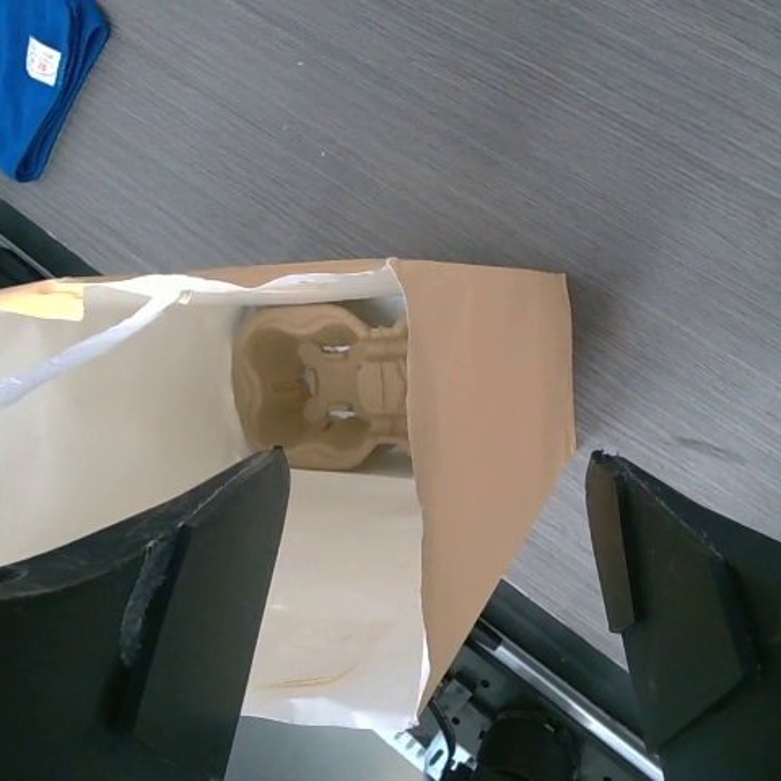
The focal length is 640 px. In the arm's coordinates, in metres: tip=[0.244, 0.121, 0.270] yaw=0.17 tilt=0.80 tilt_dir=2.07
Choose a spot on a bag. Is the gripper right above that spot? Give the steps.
Bag: pixel (80, 397)
Going straight down, the gripper lands at: (570, 375)
Error right in the image ≈ -0.213 m
Error up in the image ≈ -0.006 m
Image right, in the arm's axes = (cos(yaw), sin(yaw)) = (cos(0.17), sin(0.17)) = (0.986, 0.169)
Image up, in the arm's axes = (-sin(yaw), cos(yaw)) = (-0.169, 0.986)
Move = error right · image right + error up · image up = -0.213 · (0.986, 0.169) + (-0.006) · (-0.169, 0.986) = (-0.209, -0.042) m
Goal = tip + move = (0.244, 0.121) + (-0.209, -0.042) = (0.035, 0.079) m
Distance to move = √((-0.209)² + (-0.042)²) = 0.213 m
Lined up (within 0.02 m)? 0.213 ≥ 0.02, so no
